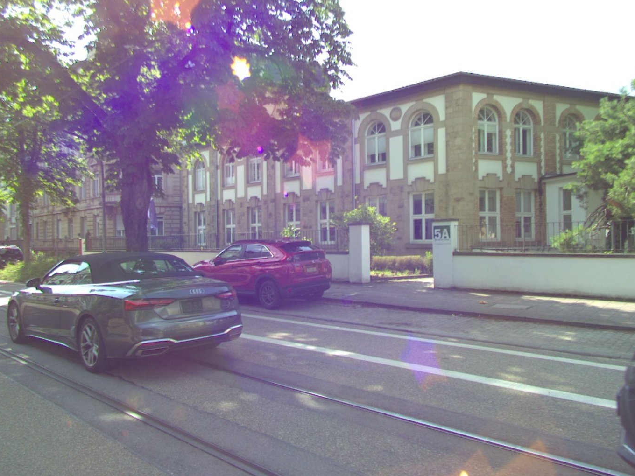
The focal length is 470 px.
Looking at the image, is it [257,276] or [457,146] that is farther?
[457,146]

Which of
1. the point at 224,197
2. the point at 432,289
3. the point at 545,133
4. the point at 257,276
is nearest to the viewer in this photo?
the point at 257,276

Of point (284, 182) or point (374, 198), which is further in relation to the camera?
point (284, 182)

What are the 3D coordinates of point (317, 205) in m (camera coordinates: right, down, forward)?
(-0.02, -1.69, 24.58)

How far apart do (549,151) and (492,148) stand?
268 centimetres

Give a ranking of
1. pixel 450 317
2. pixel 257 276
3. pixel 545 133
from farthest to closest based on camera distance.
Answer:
1. pixel 545 133
2. pixel 257 276
3. pixel 450 317

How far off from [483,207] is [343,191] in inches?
259

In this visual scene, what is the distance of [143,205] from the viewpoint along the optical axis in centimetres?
1641

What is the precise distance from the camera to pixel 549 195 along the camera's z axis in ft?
67.8

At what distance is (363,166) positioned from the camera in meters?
22.5

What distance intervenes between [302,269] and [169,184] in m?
32.9

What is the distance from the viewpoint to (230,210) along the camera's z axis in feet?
96.1

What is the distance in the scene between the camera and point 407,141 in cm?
2098

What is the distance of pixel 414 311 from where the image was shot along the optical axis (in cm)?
1044

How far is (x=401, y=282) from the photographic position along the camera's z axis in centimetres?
1528

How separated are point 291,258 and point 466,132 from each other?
11695 millimetres

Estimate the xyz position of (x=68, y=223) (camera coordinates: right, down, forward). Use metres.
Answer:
(-24.79, -1.39, 46.02)

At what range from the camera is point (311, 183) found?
2458 centimetres

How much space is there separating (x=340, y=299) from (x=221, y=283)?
22.4 feet

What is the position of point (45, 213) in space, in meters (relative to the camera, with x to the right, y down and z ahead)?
(-29.11, -2.60, 49.44)

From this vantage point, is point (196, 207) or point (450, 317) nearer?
point (450, 317)

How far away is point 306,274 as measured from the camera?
11028mm

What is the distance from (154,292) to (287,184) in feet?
69.4
